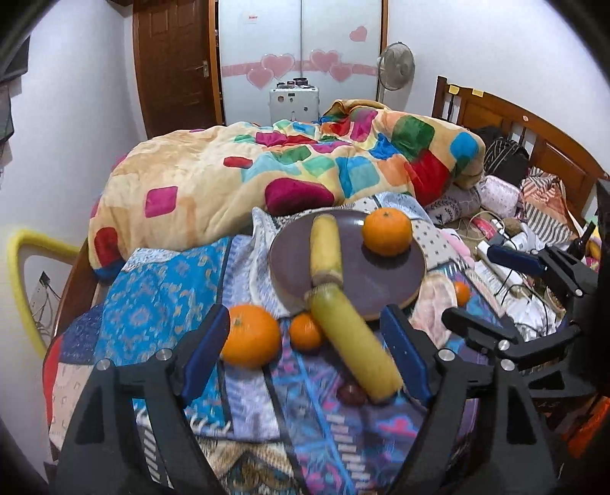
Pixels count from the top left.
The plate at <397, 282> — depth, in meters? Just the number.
0.258
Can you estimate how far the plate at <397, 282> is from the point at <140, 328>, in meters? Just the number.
0.315
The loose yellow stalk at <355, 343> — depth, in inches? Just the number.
6.8
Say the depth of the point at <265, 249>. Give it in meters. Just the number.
0.293
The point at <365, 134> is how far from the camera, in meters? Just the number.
0.804
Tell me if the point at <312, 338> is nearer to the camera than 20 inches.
Yes
